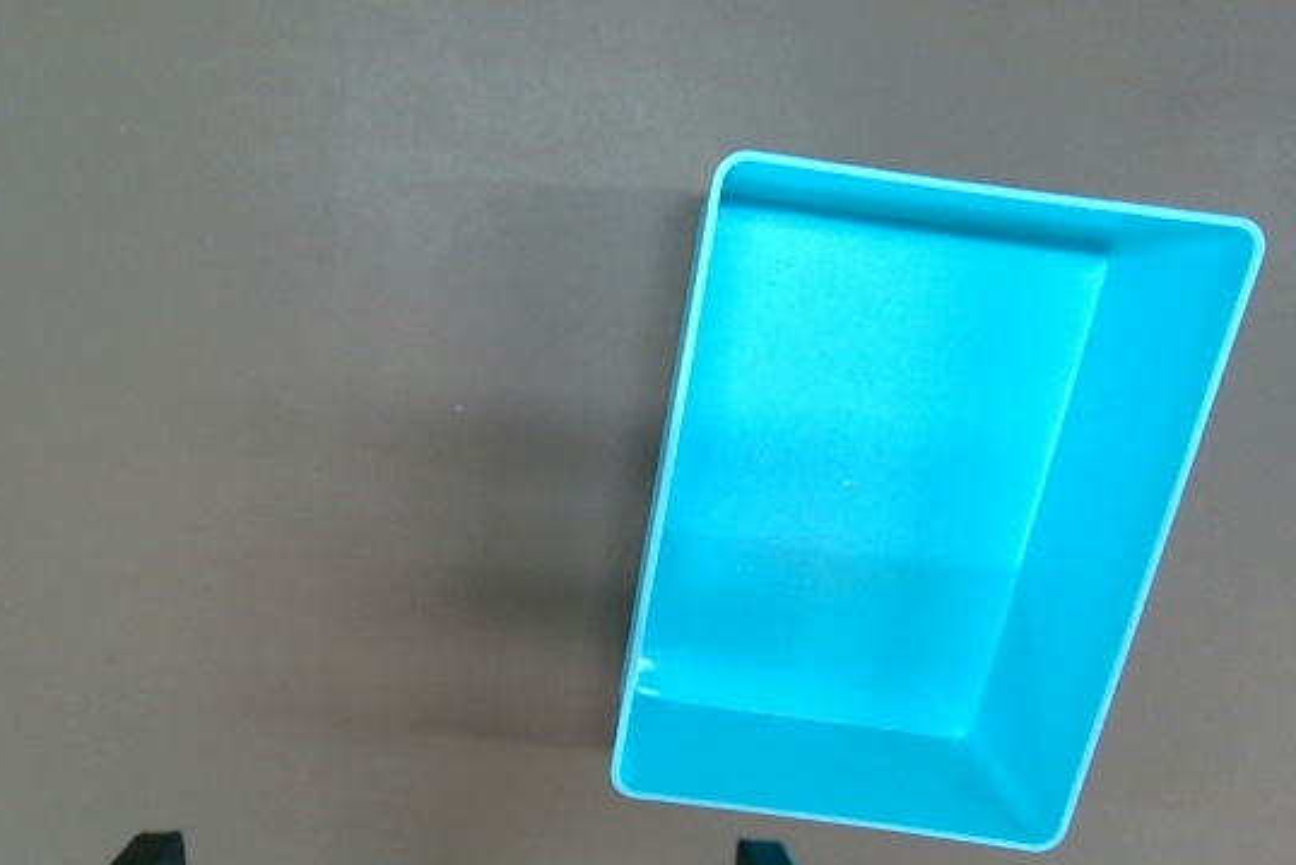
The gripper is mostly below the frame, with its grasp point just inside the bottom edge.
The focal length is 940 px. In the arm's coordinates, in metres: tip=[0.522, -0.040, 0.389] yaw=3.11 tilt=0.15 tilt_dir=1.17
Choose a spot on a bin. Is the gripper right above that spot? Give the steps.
Bin: pixel (1152, 524)
Spot straight below the gripper: (541, 458)
Offset right in the picture ~ 0.293 m
Offset up in the picture ~ -0.012 m
Picture right, in the arm's axes = (cos(yaw), sin(yaw)) = (cos(3.11), sin(3.11)) = (-1.000, 0.032)
Picture up, in the arm's axes = (-sin(yaw), cos(yaw)) = (-0.032, -1.000)
Move = offset right * picture right + offset up * picture up = 0.293 * (-1.000, 0.032) + (-0.012) * (-0.032, -1.000) = (-0.293, 0.021) m
New position = tip + move = (0.522, -0.040) + (-0.293, 0.021) = (0.229, -0.019) m
Distance to move = sqrt((-0.293)**2 + 0.021**2) = 0.294 m
Lined up (within 0.02 m)? 0.294 >= 0.02, so no
